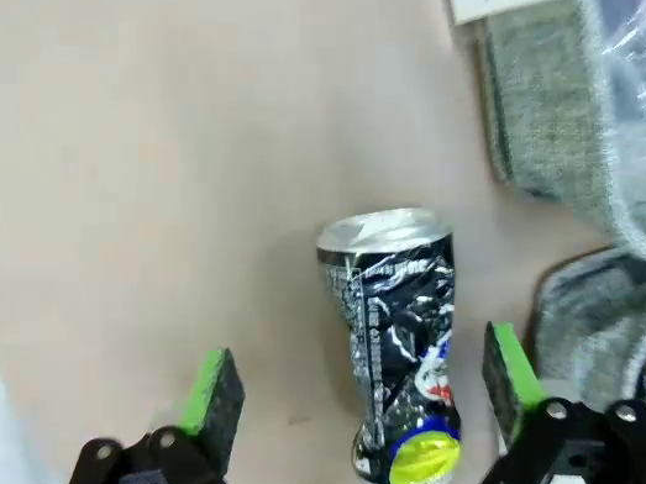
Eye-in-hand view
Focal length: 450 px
[request] How big is the depth gap between the spot at pixel (201, 177) and the dark can at (394, 347)?
(A) 0.9 cm (B) 2.9 cm (C) 1.6 cm (D) 5.4 cm
[reply] B
[request] Can you tell how far the spot at pixel (237, 235) is from the camera?
(A) 39.8 cm (B) 20.8 cm
[reply] B
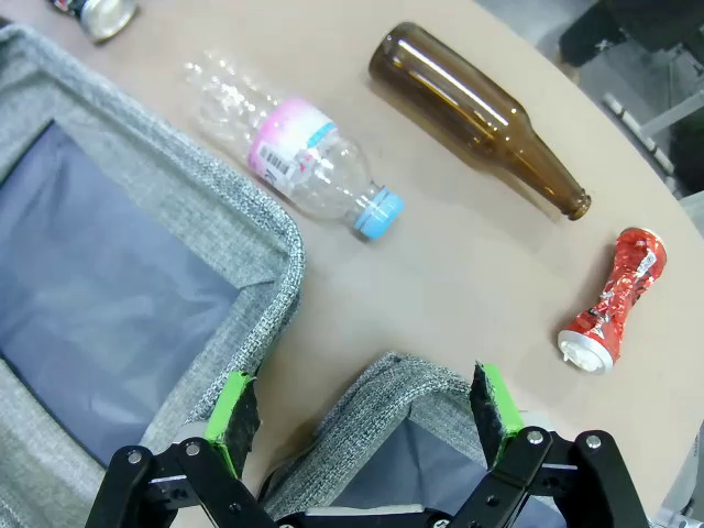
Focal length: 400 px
[request] Can you tell how far the pink label at (296, 161) is from the camera?
(A) 22.6 cm (B) 43.8 cm
[reply] A
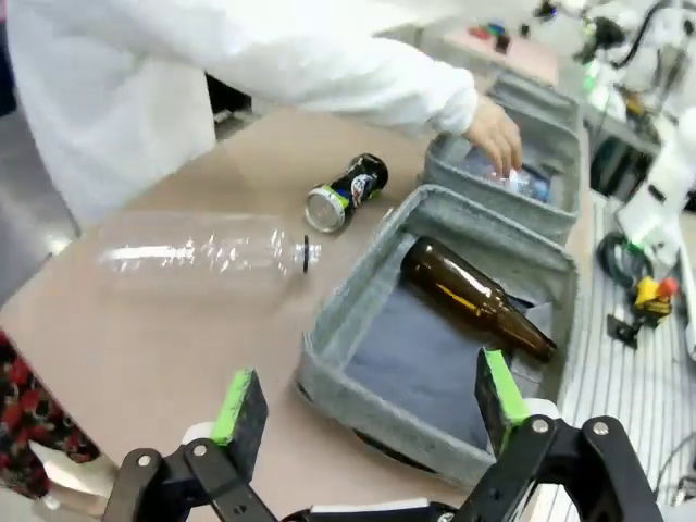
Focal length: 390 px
[request] Can you tell how far the spot at pixel (482, 59) is from the camera?
(A) 96.3 cm (B) 54.8 cm (C) 31.2 cm (D) 169.3 cm
[reply] D
